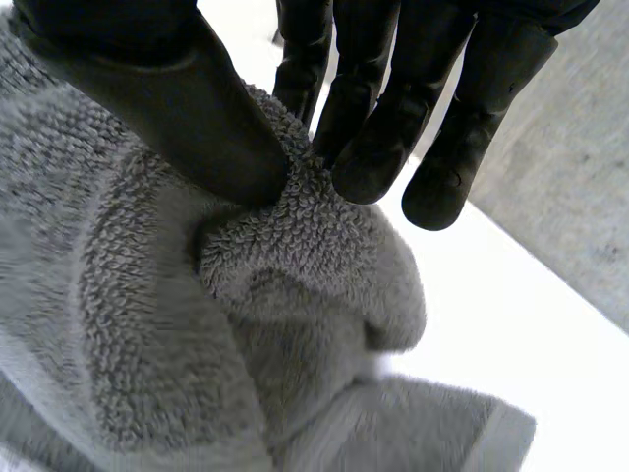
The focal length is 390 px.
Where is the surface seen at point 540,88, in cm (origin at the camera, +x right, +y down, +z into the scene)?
(33.8, -21.4, 56.6)

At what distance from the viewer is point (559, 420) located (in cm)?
31.4

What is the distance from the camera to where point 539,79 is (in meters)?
0.56

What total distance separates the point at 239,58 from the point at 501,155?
473mm

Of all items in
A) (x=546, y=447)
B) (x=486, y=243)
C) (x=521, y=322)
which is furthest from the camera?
(x=486, y=243)

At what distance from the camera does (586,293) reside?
0.56 meters

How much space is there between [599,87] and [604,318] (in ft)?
1.04

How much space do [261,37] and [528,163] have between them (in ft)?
2.03

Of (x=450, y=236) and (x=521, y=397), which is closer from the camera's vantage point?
(x=521, y=397)

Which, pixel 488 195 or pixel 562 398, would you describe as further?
pixel 488 195

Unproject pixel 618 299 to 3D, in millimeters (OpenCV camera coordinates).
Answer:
(431, 93, 537)

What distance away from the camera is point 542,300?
19.46 inches

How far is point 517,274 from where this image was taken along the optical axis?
20.50 inches

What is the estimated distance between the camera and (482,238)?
1.835 ft

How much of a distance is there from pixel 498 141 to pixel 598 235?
0.20 m

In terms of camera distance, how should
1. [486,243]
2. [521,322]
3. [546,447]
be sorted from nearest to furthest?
1. [546,447]
2. [521,322]
3. [486,243]

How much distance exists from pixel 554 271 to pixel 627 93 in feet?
0.85

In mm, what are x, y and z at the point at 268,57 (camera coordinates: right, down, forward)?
(-85, -352, 776)

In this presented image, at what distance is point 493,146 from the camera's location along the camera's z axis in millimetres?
620

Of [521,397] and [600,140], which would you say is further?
[600,140]

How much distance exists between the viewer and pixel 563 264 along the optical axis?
0.58 metres

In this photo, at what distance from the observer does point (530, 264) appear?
1.850ft

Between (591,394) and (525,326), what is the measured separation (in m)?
0.08
